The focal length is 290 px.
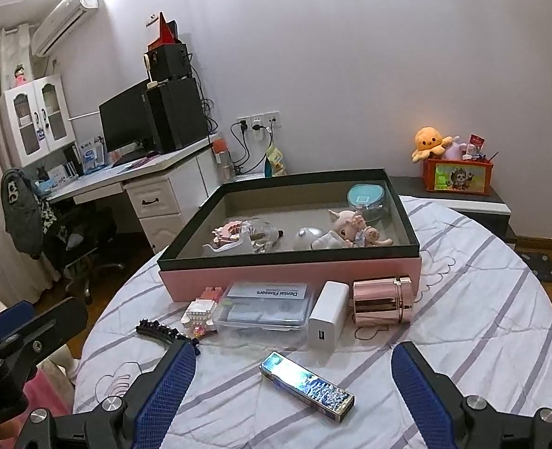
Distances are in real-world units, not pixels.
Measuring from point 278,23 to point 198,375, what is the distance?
1.53 metres

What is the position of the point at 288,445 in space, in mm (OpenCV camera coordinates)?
(6, 148, 153)

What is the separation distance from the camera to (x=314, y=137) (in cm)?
146.4

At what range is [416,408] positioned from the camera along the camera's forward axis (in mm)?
73

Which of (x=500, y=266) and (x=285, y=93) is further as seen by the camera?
(x=285, y=93)

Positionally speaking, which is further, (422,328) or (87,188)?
(87,188)

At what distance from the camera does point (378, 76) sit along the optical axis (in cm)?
120.4

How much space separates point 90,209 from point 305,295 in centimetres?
200.9

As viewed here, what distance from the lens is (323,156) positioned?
4.909 ft

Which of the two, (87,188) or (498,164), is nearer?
(498,164)

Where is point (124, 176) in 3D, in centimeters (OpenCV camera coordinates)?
(-74.6, -26.3, 127.5)

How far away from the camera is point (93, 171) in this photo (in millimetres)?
1974

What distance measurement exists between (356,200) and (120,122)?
5.749ft

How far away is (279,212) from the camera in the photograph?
480 mm

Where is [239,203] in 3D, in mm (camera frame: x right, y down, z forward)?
(-65, -38, 506)

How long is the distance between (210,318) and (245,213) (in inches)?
10.31

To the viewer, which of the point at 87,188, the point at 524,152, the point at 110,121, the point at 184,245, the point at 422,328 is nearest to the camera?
the point at 422,328

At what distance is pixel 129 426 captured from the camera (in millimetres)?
57

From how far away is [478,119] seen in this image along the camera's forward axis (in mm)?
1106

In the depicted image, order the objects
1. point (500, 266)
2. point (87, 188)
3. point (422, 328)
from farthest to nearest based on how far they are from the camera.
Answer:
point (87, 188)
point (500, 266)
point (422, 328)

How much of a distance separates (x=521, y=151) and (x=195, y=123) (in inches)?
68.44

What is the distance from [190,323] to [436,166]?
1.22 meters

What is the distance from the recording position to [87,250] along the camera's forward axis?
1634mm
